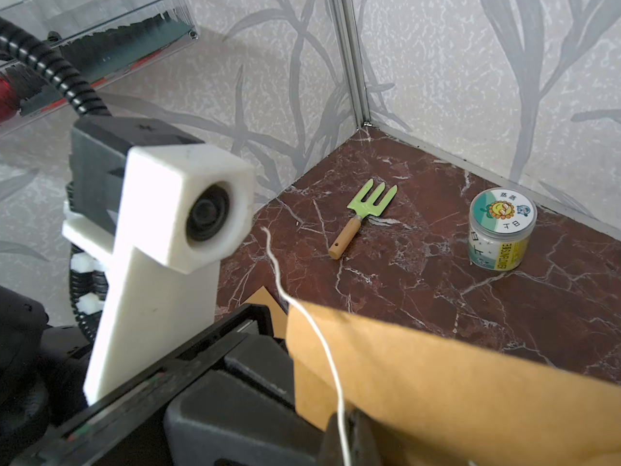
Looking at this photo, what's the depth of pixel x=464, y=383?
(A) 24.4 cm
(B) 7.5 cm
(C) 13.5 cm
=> B
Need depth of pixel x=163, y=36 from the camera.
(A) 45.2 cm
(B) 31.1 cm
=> A
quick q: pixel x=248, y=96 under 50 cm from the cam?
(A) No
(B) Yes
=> A
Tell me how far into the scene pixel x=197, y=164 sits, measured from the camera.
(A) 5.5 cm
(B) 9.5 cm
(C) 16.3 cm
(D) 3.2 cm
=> B
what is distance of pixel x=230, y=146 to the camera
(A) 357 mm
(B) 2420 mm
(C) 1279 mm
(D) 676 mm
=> D
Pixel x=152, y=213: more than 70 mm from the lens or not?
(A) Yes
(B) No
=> A
